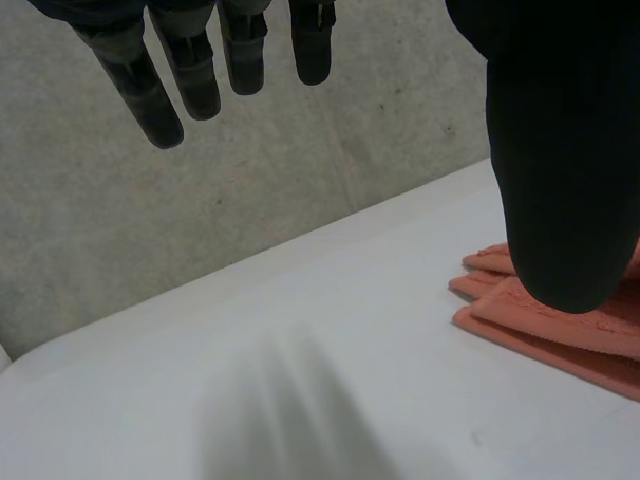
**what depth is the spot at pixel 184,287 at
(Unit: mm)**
636 mm

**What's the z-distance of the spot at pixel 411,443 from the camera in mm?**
196 mm

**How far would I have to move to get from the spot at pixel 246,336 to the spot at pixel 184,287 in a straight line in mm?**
288 mm

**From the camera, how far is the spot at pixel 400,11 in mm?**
675 mm

